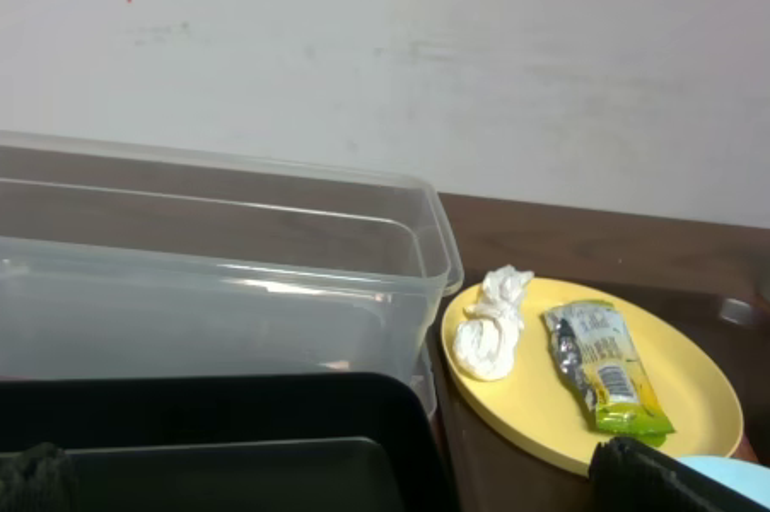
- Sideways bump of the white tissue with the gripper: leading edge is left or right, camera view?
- right
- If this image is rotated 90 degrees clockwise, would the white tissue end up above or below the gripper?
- below
